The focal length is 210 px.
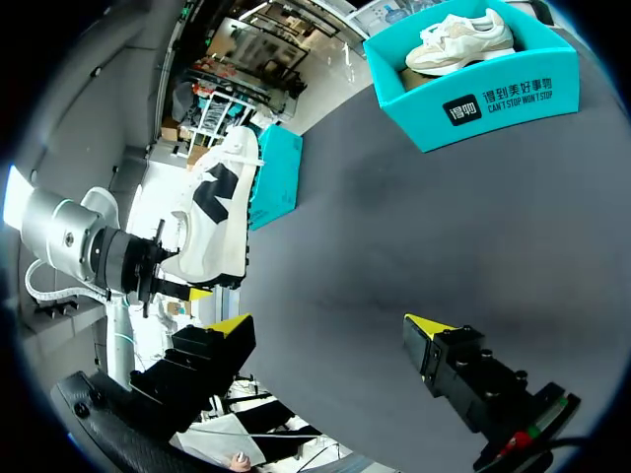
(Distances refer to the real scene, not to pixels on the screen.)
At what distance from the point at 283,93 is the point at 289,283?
353.4 centimetres

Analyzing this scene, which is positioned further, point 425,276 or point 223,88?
point 223,88

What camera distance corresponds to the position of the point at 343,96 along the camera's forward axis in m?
1.946

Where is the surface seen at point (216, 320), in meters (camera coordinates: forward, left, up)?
(1.314, 0.849, -0.588)

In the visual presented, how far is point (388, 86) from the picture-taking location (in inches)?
11.32

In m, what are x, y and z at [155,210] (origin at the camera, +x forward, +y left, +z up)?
(3.185, 3.663, 0.679)

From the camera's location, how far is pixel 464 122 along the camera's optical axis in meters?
0.236

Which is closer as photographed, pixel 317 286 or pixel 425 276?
pixel 425 276

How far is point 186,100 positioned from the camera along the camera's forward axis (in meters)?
2.082

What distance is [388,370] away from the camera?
0.314 m

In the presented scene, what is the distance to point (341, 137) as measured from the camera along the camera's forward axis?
53.4 centimetres

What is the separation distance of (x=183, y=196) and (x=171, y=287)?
12.8 centimetres

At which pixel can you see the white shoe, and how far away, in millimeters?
(221, 212), 252 millimeters

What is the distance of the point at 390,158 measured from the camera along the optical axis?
0.396 metres

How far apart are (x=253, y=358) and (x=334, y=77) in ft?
10.405

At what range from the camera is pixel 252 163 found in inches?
11.00

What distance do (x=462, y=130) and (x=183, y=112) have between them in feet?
12.765

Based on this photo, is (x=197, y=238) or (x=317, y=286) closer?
(x=197, y=238)
